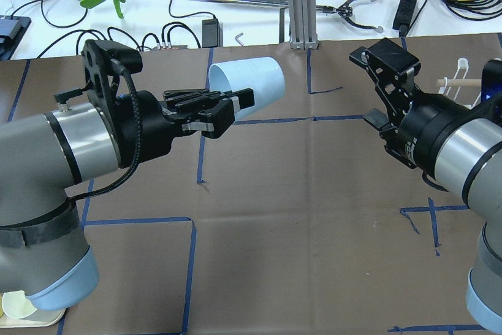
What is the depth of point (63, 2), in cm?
131.1
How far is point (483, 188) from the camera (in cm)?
36.9
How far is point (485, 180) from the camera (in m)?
0.37
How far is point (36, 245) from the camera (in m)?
0.42
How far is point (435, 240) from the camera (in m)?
0.84
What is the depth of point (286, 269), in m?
0.84
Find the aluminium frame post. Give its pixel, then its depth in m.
(303, 35), 1.032 m
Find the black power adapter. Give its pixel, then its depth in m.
(212, 32), 1.204 m
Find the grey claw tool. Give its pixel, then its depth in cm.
(345, 10), 120.9 cm
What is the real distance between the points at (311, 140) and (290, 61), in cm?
24.1
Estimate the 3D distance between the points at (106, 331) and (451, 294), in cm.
65.1
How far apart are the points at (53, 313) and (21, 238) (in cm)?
46.1
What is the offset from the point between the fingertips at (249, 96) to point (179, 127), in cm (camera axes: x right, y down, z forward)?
-6.6, 5.8, -8.3
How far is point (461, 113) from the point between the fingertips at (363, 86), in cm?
16.4
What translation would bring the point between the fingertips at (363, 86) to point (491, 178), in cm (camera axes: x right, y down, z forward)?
8.3, 13.4, -18.0
